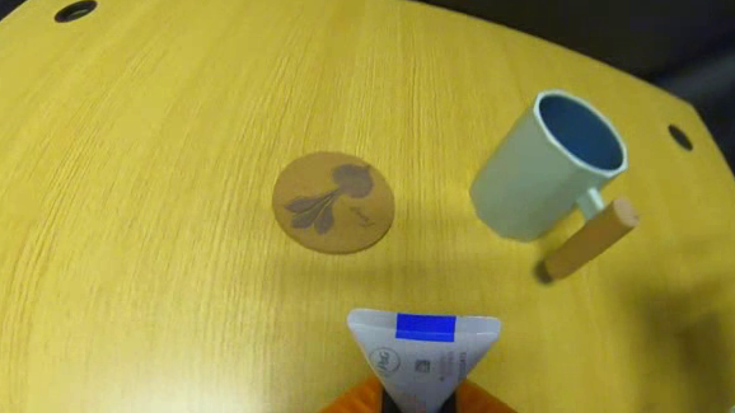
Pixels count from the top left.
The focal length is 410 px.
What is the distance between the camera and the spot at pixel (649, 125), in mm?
Somewhere near 408 millimetres.

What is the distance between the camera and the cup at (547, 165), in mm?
Somewhere near 197 millimetres.

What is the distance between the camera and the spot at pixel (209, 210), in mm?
Somewhere near 225 millimetres.

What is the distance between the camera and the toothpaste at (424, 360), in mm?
Somewhere near 110 millimetres.

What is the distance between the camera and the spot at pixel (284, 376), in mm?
Somewhere near 183 millimetres.

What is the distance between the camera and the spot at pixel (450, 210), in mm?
Somewhere near 260 millimetres.

